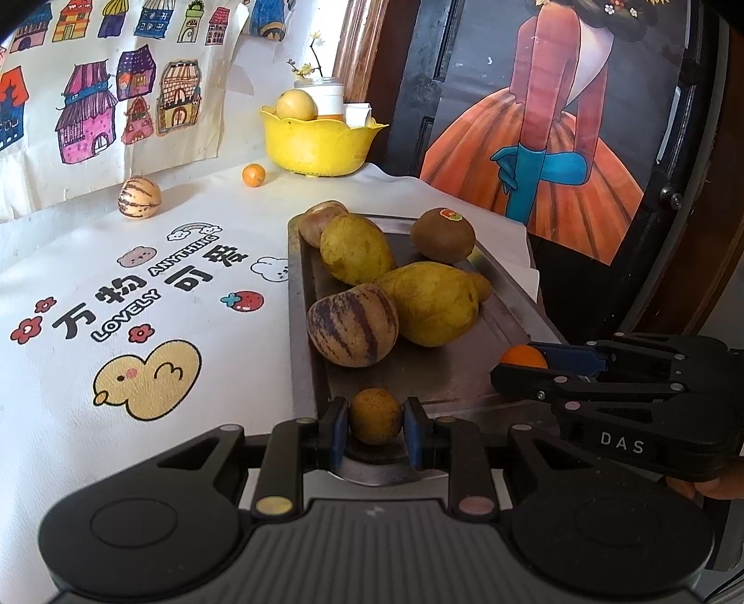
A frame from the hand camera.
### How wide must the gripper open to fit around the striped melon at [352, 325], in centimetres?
Probably around 4.9 cm.

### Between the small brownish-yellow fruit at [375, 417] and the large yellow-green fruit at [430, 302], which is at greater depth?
Looks like the large yellow-green fruit.

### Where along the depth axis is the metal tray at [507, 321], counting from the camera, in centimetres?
The metal tray at [507, 321] sits about 27.7 cm away.

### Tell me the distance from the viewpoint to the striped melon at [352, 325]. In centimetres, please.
Its depth is about 17.8 cm.

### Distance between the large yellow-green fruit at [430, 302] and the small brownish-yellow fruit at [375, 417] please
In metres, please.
Looks like 0.089 m.

